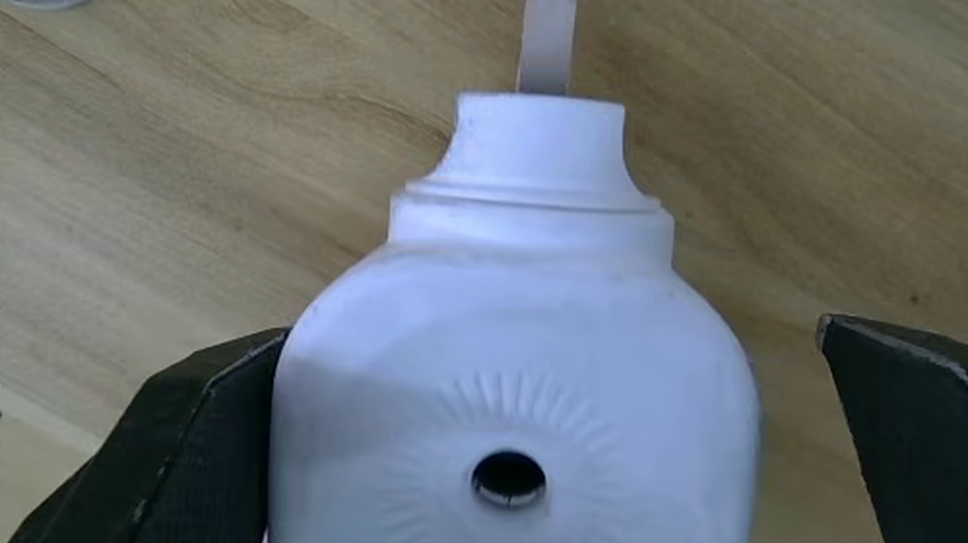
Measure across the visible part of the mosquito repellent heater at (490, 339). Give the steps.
True span ≈ 5.0 cm
Opposite edges: (294, 330), (742, 352)
Span in the image = √((742 − 294)² + (352 − 330)²) = 449 px
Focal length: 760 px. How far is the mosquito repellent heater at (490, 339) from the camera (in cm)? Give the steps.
Distance from the camera = focal length × true span / span in the image = 760 × 5.0 / 449 = 8.5 cm
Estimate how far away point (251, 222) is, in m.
0.12
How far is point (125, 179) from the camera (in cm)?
11.9
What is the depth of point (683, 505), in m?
0.08
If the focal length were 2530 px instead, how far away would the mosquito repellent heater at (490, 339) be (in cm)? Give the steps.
Distance from the camera = focal length × true span / span in the image = 2530 × 5.0 / 449 = 28.2 cm
